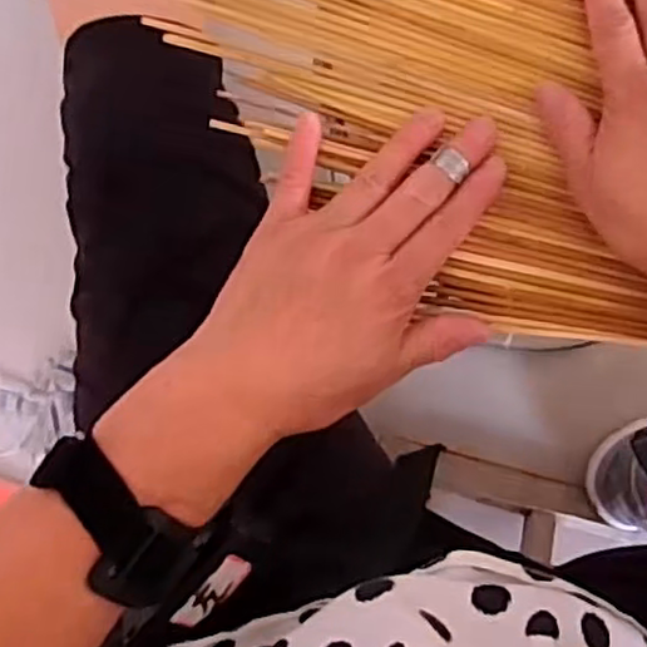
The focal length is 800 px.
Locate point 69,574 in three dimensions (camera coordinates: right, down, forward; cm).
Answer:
(-9.0, 9.1, 32.0)

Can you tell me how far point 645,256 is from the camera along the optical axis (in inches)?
12.85

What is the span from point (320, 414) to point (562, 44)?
208mm

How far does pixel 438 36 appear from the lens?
37.8 cm

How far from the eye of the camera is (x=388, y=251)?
36.1cm

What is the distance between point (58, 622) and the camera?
32.2 centimetres

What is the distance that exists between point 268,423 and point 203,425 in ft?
0.090

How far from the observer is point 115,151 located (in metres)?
0.525

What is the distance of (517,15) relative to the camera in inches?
14.57

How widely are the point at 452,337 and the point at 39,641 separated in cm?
20.0

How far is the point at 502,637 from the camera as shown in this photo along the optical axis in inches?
12.94

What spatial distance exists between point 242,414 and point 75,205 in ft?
0.845

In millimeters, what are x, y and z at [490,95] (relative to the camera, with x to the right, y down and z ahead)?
(83, -111, 375)

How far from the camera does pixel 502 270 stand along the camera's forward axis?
0.380 m

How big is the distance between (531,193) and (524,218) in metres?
0.013

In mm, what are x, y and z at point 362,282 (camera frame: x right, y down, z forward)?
(20, -19, 354)

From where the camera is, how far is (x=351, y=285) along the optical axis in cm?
35.4
